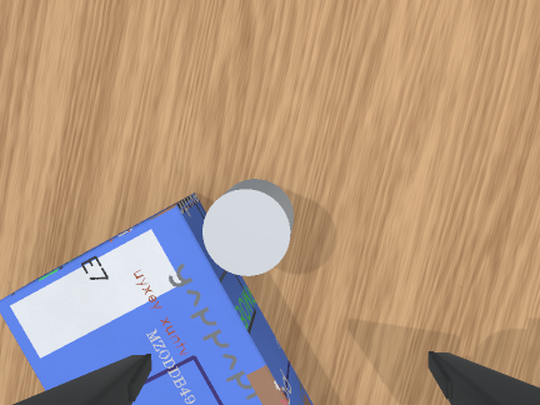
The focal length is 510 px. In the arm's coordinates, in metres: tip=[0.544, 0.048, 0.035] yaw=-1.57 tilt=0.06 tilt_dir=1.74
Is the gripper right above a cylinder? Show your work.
Cylinder: at (249, 228)
Going straight down, the gripper lands at: (300, 256)
Error right in the image ≈ -0.020 m
Error up in the image ≈ 0.022 m
Image right, in the arm's axes = (cos(yaw), sin(yaw)) = (cos(-1.57), sin(-1.57)) = (0.001, -1.000)
Image up, in the arm's axes = (-sin(yaw), cos(yaw)) = (1.000, 0.001)
Move = error right * image right + error up * image up = -0.020 * (0.001, -1.000) + 0.022 * (1.000, 0.001) = (0.022, 0.020) m
Target = tip + move = (0.544, 0.048) + (0.022, 0.020) = (0.566, 0.068) m
Length of the move = sqrt(0.022^2 + 0.020^2) = 0.030 m
Lined up (within 0.02 m)? 0.030 >= 0.02, so no
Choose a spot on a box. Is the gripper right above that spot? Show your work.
Box: at (189, 336)
Going straight down, the gripper lands at: (300, 256)
Error right in the image ≈ -0.048 m
Error up in the image ≈ -0.026 m
Image right, in the arm's axes = (cos(yaw), sin(yaw)) = (cos(-1.57), sin(-1.57)) = (0.001, -1.000)
Image up, in the arm's axes = (-sin(yaw), cos(yaw)) = (1.000, 0.001)
Move = error right * image right + error up * image up = -0.048 * (0.001, -1.000) + (-0.026) * (1.000, 0.001) = (-0.026, 0.048) m
Target = tip + move = (0.544, 0.048) + (-0.026, 0.048) = (0.518, 0.096) m
Length of the move = sqrt((-0.026)^2 + 0.048^2) = 0.055 m
Lined up (within 0.02 m)? 0.055 >= 0.02, so no
